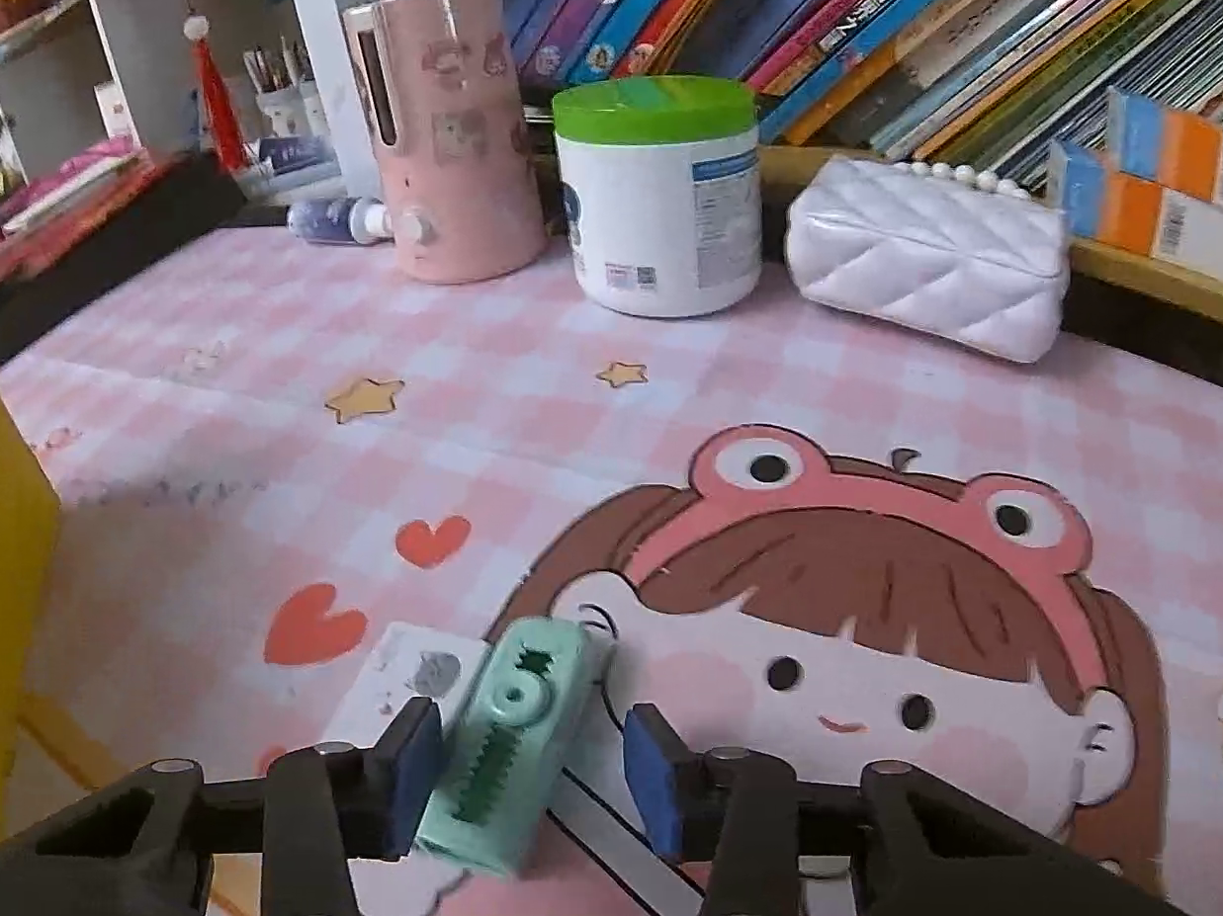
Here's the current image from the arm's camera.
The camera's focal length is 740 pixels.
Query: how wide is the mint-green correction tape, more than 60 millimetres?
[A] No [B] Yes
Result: A
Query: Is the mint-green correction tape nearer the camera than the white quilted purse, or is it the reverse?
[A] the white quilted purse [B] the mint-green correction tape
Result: B
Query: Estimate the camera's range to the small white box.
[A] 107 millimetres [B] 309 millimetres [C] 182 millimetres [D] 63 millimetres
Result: C
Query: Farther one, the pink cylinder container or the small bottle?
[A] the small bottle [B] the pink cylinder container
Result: A
